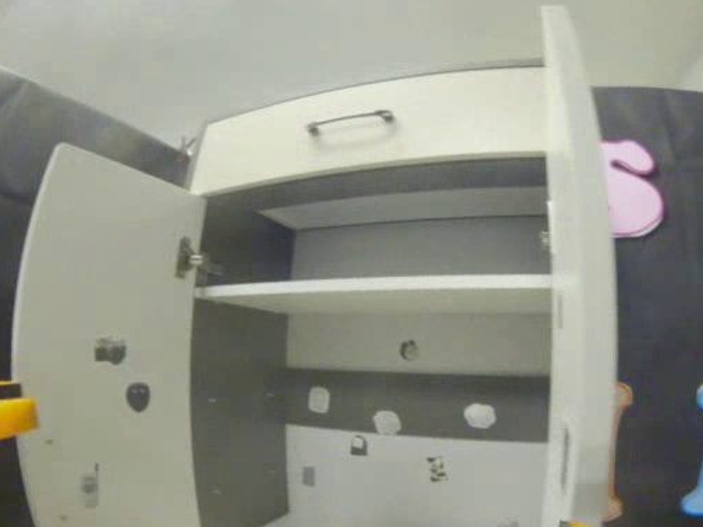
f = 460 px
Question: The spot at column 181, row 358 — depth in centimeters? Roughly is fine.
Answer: 49 centimeters

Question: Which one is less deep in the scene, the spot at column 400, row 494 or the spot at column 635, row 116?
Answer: the spot at column 400, row 494

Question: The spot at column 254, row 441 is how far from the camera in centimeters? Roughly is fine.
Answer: 64 centimeters

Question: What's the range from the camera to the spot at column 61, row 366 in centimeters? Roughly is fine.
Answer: 33 centimeters

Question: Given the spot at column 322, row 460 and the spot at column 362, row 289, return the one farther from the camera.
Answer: the spot at column 322, row 460

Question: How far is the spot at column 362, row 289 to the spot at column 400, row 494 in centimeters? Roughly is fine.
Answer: 41 centimeters

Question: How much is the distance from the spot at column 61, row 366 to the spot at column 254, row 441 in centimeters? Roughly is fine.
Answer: 39 centimeters

